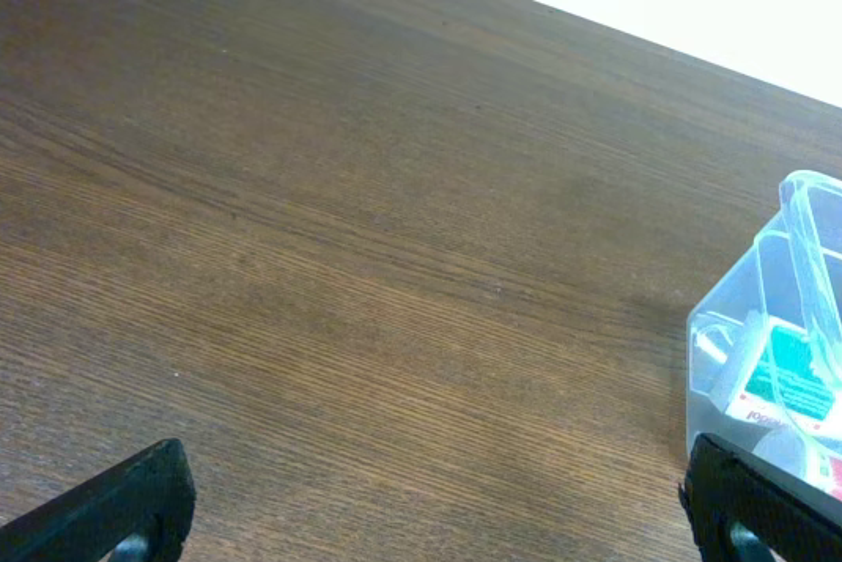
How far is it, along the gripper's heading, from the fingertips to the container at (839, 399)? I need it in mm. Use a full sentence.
The approach depth from the fingertips to the container at (839, 399) is about 62 mm.
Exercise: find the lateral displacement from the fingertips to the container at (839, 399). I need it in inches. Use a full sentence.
Centering the tool tip on the container at (839, 399) calls for a sideways translation of 5.1 in right.
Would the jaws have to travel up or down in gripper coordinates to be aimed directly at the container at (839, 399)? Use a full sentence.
For pointing at the container at (839, 399), the required vertical shift in the gripper's frame is down.
